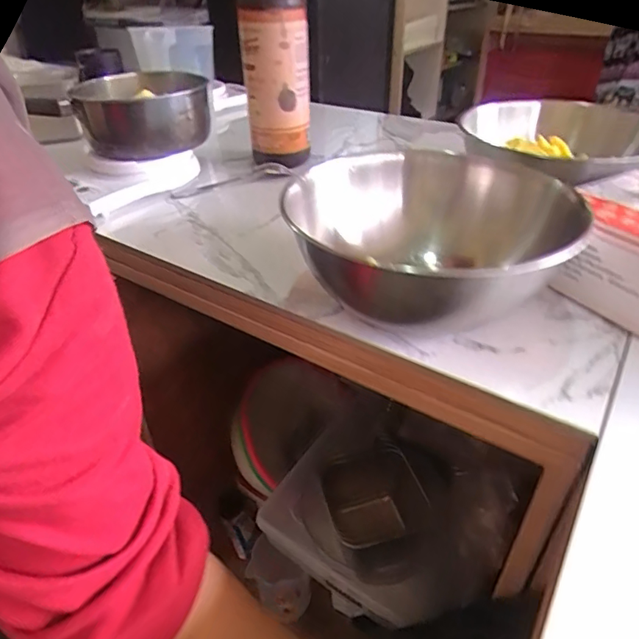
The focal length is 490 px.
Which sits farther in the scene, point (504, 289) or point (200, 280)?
point (200, 280)

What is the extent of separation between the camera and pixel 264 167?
2.111 feet

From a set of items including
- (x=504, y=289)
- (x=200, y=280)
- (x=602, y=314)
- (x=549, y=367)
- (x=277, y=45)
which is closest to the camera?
(x=504, y=289)

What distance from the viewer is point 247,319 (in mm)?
444

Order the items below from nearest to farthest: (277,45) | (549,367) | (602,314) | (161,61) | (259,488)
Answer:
(549,367), (602,314), (277,45), (161,61), (259,488)

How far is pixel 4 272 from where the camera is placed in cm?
16.1

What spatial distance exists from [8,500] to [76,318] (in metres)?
0.09

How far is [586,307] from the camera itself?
0.39 metres

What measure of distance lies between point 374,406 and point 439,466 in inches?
6.64

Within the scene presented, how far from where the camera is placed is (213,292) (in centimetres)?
45.7

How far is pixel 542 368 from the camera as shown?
0.34 meters

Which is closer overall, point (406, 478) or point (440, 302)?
point (440, 302)

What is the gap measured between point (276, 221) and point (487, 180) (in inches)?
8.86

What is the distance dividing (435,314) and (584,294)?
5.72 inches

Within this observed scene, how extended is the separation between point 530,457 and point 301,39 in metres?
0.54

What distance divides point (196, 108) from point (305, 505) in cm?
51.6

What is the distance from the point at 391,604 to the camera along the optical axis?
54.3 centimetres

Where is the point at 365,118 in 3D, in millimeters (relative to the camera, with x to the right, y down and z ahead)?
(82, -357, 865)

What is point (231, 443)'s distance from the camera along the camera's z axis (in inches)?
31.03

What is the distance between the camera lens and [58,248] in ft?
0.59

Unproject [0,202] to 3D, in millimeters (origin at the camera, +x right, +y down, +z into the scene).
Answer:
(-105, -39, 160)

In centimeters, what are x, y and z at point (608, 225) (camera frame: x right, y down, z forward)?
(20.4, -6.6, 34.3)

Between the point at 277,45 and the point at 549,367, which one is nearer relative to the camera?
the point at 549,367
